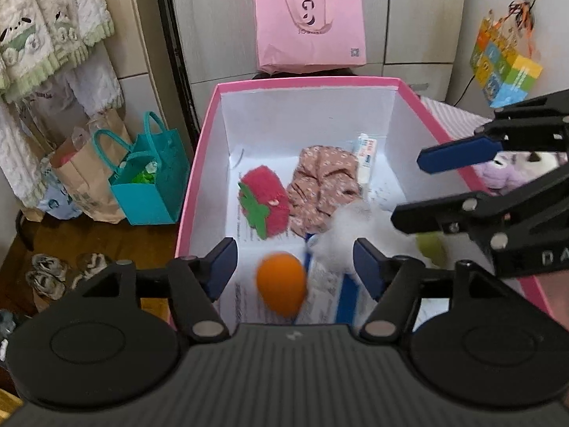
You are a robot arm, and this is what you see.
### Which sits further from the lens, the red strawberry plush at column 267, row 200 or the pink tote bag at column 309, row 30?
The pink tote bag.

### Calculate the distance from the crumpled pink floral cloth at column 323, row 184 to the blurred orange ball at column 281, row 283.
10.2 centimeters.

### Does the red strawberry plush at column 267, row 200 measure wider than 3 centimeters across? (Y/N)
Y.

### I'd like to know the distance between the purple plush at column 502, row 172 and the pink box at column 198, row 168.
34.0 centimeters.

